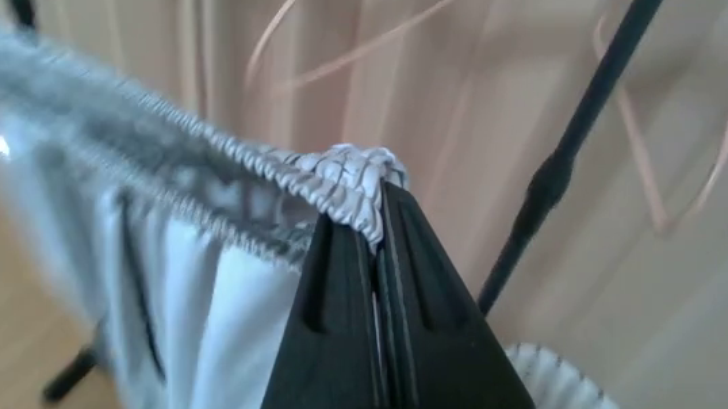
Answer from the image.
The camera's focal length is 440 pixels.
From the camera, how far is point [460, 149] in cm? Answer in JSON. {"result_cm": 80.8}
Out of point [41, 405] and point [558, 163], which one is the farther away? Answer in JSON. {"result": "point [41, 405]"}
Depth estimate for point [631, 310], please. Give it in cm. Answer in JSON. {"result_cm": 87.1}
